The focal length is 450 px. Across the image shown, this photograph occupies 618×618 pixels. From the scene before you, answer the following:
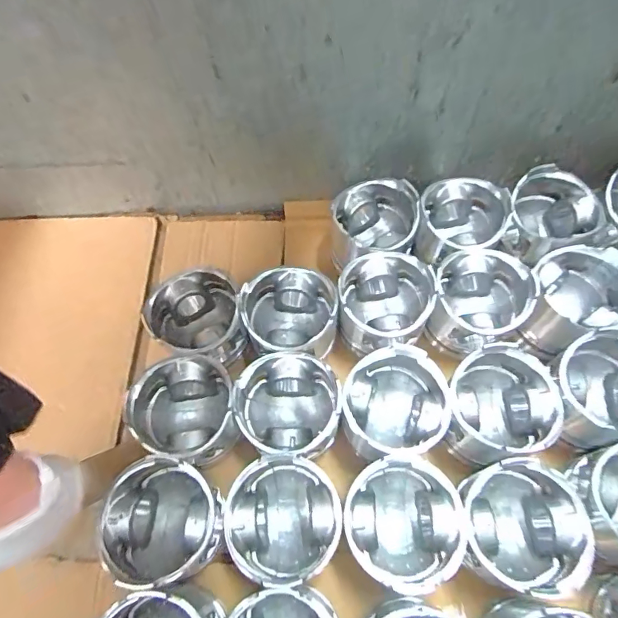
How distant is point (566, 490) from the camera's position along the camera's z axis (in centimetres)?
34.8

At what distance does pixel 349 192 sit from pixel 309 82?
0.118 m

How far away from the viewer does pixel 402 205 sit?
1.659 ft

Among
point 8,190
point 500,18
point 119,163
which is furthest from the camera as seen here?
point 8,190

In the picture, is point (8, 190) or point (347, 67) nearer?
point (347, 67)

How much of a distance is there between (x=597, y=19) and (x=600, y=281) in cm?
23.3

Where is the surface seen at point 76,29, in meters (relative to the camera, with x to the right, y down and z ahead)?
(-0.190, -0.228, 0.366)

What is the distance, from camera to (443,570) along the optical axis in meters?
0.319

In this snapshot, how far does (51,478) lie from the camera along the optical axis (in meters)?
0.306

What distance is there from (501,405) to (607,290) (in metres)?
0.160

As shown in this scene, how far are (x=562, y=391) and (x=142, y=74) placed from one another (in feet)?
1.512

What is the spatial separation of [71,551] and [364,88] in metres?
0.502

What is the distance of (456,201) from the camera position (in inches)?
19.78

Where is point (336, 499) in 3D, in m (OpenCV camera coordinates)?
(0.021, 0.149, 0.352)

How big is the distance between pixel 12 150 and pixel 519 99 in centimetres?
53.6

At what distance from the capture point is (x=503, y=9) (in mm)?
356

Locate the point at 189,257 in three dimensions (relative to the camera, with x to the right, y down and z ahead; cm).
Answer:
(-14.6, -6.3, 54.9)

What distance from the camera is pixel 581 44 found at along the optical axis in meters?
0.386

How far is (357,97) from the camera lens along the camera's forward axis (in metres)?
0.420

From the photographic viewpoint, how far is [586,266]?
45.8 cm

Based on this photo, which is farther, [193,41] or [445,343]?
[445,343]

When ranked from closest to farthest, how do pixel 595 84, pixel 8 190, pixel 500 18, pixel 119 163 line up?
pixel 500 18 → pixel 595 84 → pixel 119 163 → pixel 8 190

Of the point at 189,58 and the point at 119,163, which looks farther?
the point at 119,163
